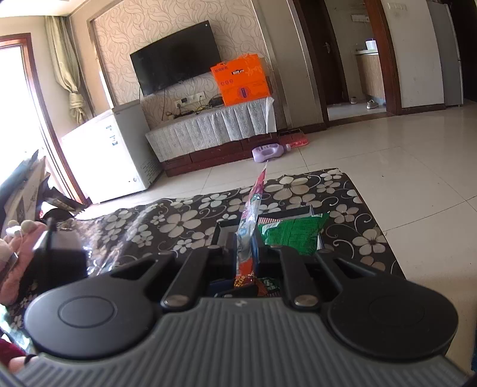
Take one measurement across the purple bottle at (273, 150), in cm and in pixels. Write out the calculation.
Real size ≈ 33.1 cm
Edges: (252, 156), (290, 147)
Size in pixels = √((290 - 252)² + (156 - 147)²) = 39 px
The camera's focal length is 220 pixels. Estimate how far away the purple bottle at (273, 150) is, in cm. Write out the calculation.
Depth = focal length · real size / size in pixels = 220 · 33.1 / 39 = 186.7 cm
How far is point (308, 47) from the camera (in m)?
1.764
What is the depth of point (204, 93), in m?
2.100
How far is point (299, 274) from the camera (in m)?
0.069
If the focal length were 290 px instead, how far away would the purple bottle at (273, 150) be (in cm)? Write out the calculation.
Depth = focal length · real size / size in pixels = 290 · 33.1 / 39 = 246.1 cm
